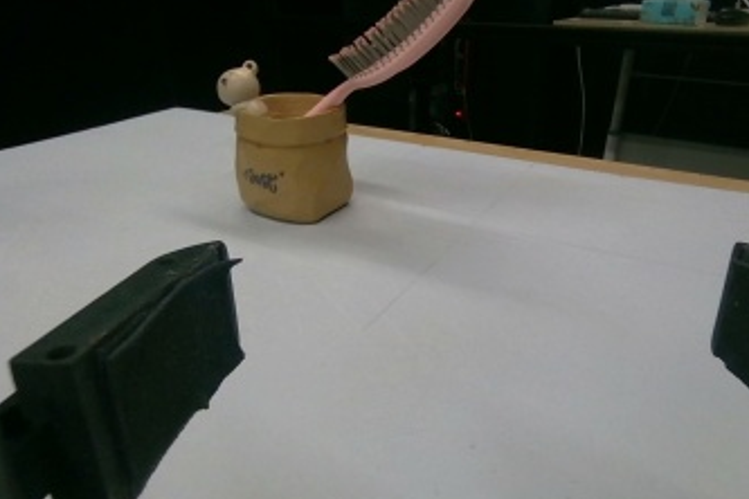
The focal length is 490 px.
(1) How about the small tan cup at (293, 171), does it exceed 10 cm across?
Solution: nope
(2) In this picture, how far from the camera is the pink vented hairbrush at (405, 34)? Measure in cm. A rough figure will do.
Solution: Maybe 30 cm.
